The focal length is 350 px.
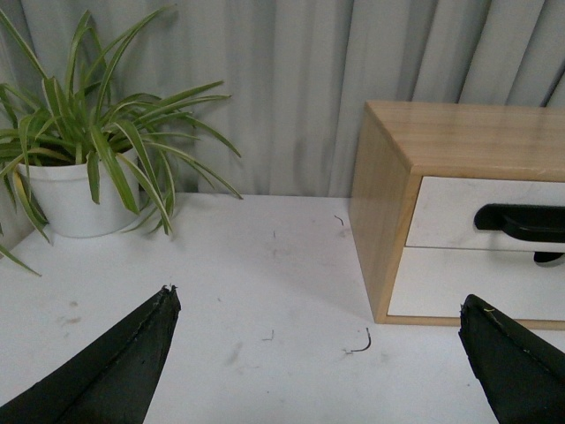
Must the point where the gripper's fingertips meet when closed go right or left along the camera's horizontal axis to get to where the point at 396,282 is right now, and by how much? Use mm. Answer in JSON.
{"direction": "right", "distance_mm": 118}

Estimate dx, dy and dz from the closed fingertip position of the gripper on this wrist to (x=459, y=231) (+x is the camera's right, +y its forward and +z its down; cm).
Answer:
(17.0, 25.2, -0.7)

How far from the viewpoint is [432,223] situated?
348 millimetres

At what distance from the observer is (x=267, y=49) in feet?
1.85

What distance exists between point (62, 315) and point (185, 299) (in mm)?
146

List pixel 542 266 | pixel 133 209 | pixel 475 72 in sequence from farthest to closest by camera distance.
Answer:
1. pixel 475 72
2. pixel 133 209
3. pixel 542 266

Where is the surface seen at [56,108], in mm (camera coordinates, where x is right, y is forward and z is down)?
(-304, 470, -147)

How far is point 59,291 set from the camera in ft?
1.50

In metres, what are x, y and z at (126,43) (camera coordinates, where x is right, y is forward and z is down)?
(-0.238, 0.534, -0.265)

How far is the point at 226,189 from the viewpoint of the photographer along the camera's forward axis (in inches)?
27.47

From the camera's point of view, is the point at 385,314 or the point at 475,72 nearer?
the point at 385,314

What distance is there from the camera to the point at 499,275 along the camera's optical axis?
38.1 centimetres

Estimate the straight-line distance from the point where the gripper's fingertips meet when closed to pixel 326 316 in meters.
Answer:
0.35

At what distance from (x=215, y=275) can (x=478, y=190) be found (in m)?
0.34

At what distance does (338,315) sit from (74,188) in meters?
0.40

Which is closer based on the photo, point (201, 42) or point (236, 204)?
point (201, 42)

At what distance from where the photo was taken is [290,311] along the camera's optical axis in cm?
44.2

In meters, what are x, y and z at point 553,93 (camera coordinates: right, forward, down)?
(0.438, 0.564, -0.200)

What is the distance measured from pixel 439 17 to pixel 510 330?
564 mm

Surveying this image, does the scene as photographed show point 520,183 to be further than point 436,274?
No

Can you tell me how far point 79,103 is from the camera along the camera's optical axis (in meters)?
0.55

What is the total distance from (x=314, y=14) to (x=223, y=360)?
49.4cm

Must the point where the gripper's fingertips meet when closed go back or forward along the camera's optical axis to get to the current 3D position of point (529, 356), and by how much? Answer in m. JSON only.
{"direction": "back", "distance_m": 0.027}

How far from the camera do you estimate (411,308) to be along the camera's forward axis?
1.355 feet

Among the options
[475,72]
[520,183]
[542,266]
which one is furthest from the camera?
[475,72]

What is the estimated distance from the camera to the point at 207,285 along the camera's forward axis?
477mm

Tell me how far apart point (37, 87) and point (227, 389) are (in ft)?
1.69
